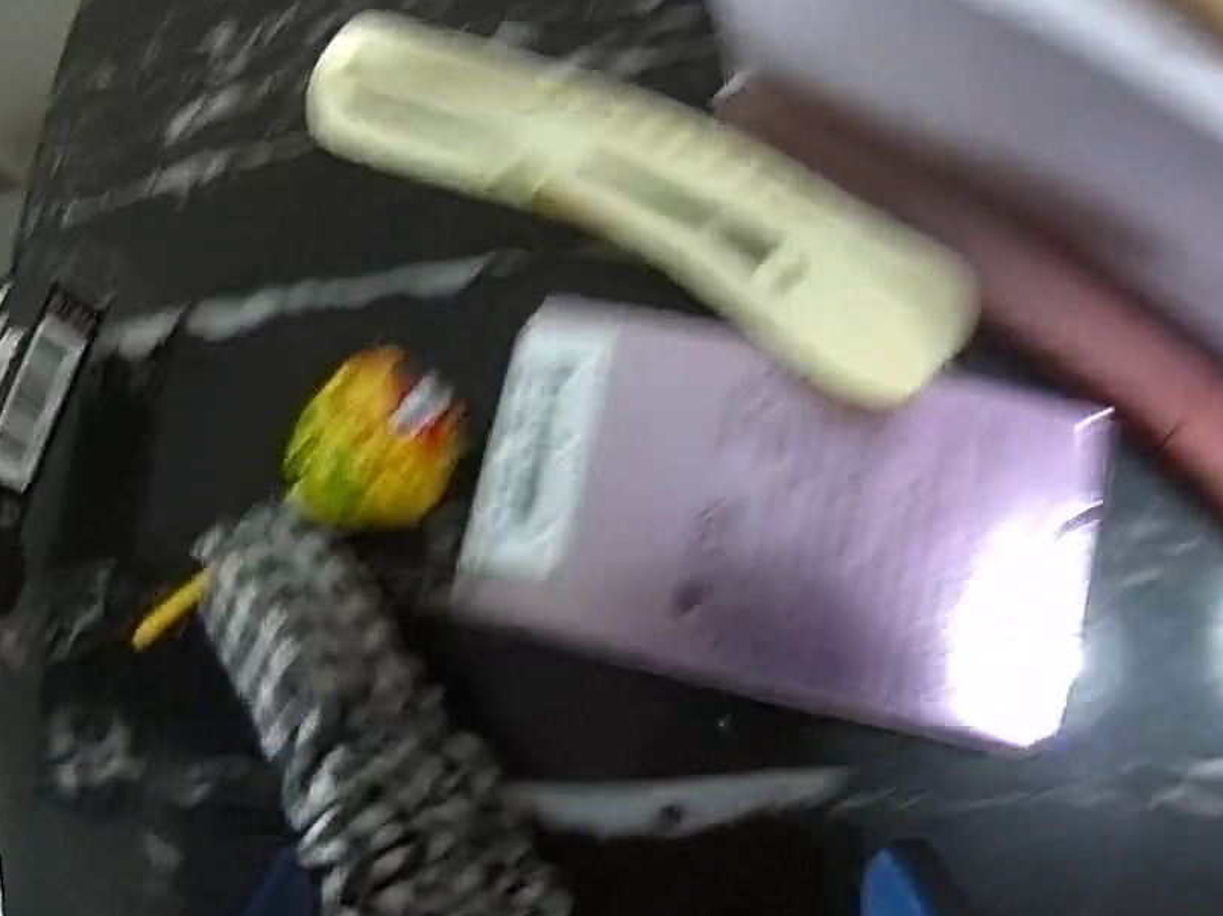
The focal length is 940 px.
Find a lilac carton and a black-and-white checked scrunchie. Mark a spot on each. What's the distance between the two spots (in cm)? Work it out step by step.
Lilac carton: pixel (789, 532), depth ≈ 12.9 cm
Black-and-white checked scrunchie: pixel (379, 758), depth ≈ 13.5 cm
Difference across the image ≈ 6.8 cm
Depth difference = 13.5 - 12.9 = 0.6 cm
Straight-line distance = √(difference across the image² + depth difference²) = √(6.8² + 0.6²) = 6.8 cm
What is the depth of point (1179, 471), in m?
0.130
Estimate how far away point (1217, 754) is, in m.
0.124
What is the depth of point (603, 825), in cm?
14.8
